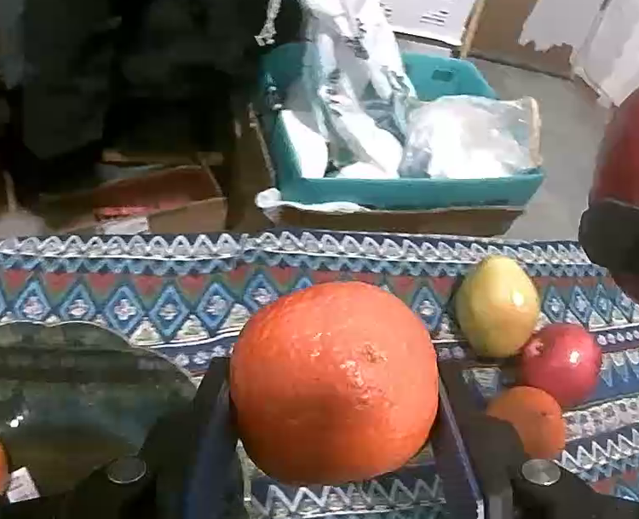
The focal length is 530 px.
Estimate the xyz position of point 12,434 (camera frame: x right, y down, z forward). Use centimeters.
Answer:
(-20.8, 12.0, 29.6)

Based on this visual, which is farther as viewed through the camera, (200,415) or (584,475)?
(584,475)

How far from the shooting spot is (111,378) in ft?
1.02

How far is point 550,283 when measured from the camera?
48.1cm

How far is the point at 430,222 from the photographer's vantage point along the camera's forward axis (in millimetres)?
627

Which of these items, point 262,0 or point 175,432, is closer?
point 175,432

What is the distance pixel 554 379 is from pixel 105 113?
0.53m

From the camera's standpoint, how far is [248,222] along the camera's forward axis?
0.68 metres

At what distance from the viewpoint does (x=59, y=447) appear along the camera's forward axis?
0.984 ft

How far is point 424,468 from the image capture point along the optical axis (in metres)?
0.34

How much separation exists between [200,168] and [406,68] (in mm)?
354

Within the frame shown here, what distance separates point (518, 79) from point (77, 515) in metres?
1.92

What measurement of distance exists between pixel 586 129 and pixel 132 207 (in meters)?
1.50

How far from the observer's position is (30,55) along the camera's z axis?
43.9 centimetres

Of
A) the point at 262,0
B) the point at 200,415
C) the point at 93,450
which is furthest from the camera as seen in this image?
the point at 262,0

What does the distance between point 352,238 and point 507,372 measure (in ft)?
0.58

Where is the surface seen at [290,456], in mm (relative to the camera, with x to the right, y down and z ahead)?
(-6, 37, 94)

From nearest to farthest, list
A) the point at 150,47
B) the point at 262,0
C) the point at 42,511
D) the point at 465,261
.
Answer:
the point at 42,511
the point at 465,261
the point at 262,0
the point at 150,47

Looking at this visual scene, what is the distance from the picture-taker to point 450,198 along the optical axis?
1.988 feet

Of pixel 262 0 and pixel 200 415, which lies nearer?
pixel 200 415

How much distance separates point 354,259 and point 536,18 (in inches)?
64.84

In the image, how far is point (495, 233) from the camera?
701 millimetres

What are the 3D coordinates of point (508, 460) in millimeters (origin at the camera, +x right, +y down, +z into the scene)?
(32, 35, 81)
